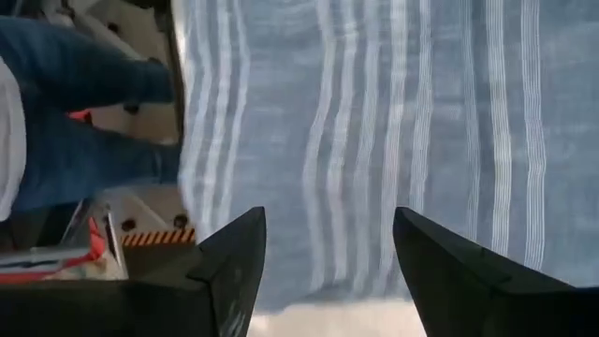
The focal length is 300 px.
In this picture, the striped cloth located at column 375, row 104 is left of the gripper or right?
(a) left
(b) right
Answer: b
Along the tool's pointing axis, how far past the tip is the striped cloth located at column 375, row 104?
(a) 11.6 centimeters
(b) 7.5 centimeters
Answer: a
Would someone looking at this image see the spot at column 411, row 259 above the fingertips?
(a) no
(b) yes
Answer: a
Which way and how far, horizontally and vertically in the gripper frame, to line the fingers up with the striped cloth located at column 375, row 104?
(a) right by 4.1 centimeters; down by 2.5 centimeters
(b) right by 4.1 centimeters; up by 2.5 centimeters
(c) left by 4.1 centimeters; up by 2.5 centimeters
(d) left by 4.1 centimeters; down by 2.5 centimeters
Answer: b
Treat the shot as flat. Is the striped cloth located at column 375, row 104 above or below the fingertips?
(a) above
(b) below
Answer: a
